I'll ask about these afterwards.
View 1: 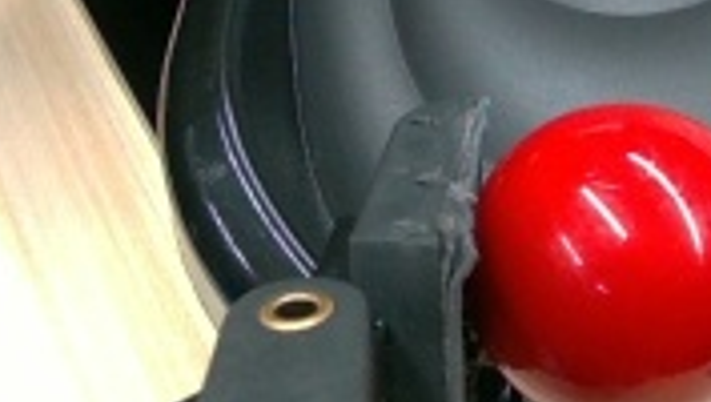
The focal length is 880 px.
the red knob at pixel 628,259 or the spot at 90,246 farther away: The spot at 90,246.
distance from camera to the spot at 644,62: 152 mm.
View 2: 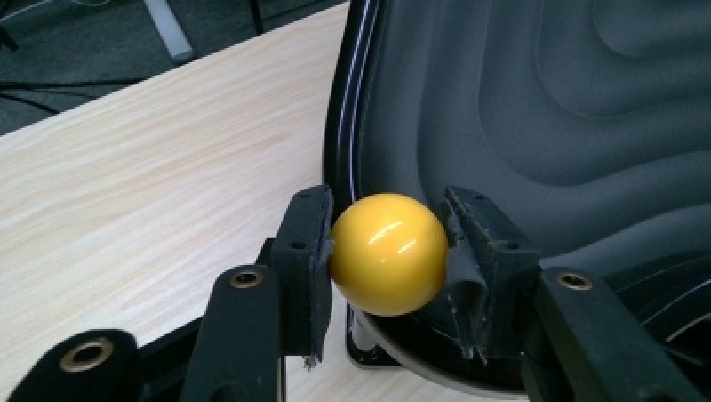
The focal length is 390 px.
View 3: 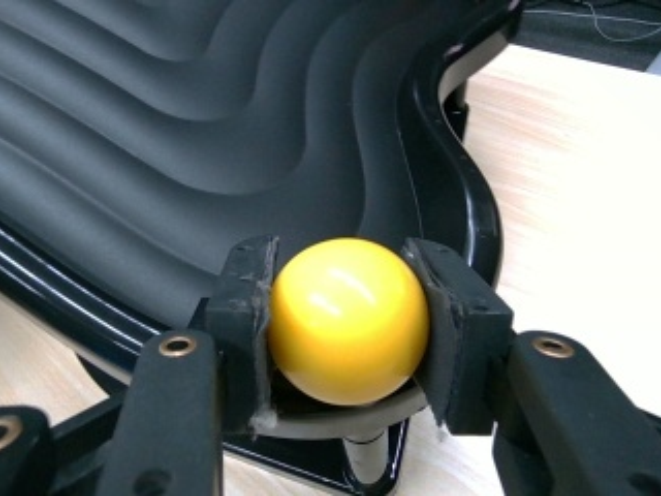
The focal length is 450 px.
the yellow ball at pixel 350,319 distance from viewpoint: 81 mm.
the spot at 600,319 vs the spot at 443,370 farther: The spot at 600,319.
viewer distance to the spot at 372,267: 86 mm.
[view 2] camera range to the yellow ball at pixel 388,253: 89 mm.
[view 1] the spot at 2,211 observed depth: 258 mm.
